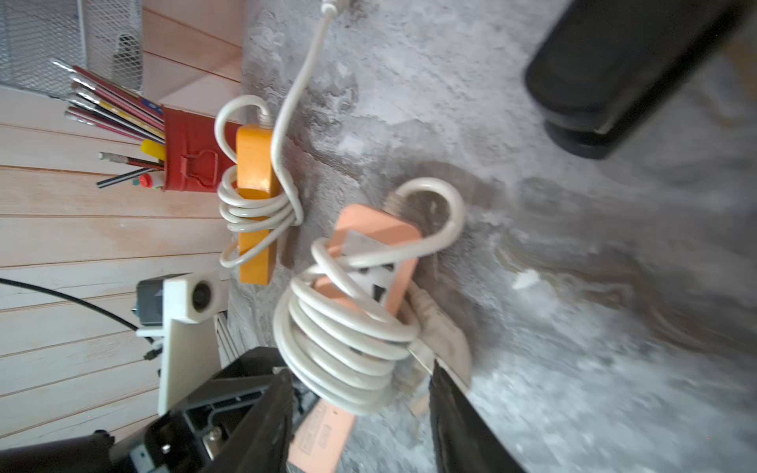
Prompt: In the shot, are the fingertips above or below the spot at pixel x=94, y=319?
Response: below

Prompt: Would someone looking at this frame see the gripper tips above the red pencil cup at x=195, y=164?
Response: no

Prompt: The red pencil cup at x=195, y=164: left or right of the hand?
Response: left

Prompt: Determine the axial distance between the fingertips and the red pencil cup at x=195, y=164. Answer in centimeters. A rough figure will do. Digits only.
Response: 24

